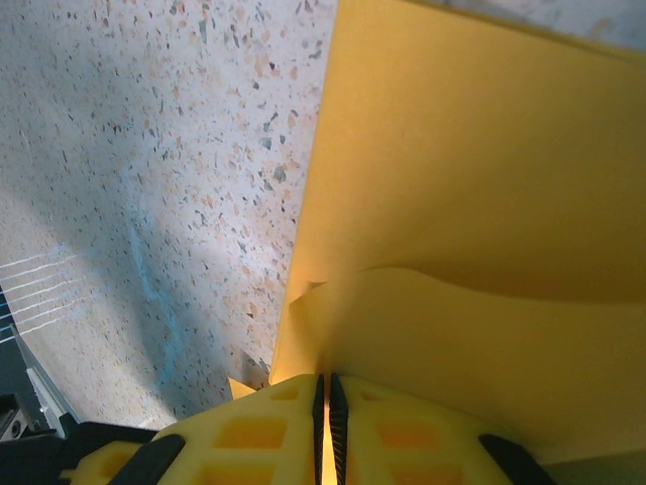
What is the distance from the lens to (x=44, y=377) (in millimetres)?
490

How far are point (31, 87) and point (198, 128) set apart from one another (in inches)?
5.13

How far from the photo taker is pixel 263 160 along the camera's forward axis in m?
0.085

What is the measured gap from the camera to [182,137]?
104 mm

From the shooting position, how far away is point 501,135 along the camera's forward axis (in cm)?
5.1

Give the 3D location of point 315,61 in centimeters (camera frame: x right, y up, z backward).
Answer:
(-0.2, 3.2, -6.8)

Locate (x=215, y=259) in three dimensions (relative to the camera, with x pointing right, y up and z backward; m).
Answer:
(-0.031, -0.004, -0.113)

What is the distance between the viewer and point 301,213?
82mm

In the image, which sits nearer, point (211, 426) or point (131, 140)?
point (211, 426)

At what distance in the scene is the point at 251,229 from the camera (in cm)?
9.6

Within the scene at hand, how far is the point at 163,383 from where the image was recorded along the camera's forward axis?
0.181 metres

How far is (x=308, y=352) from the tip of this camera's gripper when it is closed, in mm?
11

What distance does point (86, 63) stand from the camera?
0.423 feet

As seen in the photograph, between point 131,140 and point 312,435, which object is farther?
point 131,140

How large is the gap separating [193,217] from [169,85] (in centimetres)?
3.6

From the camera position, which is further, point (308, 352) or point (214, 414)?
point (308, 352)

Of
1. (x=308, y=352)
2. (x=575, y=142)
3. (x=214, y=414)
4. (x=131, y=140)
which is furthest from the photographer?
(x=131, y=140)

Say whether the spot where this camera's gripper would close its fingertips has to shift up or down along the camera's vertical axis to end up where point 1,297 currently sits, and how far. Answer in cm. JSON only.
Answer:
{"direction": "down", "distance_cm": 3.2}

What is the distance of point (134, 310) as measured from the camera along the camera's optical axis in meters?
0.176

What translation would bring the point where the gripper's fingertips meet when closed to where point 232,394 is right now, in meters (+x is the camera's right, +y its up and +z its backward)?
(-0.032, -0.015, -0.040)

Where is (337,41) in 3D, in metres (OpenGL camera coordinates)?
(0.002, 0.033, -0.063)

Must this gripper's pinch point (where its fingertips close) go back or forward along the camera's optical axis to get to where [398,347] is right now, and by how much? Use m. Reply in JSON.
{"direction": "back", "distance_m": 0.019}

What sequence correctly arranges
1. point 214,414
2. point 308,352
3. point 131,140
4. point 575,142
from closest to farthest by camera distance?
1. point 575,142
2. point 214,414
3. point 308,352
4. point 131,140

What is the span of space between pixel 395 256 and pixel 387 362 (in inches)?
0.91

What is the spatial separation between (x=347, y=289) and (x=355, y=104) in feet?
0.113

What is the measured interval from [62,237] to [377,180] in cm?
22.1

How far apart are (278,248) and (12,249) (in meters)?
0.372
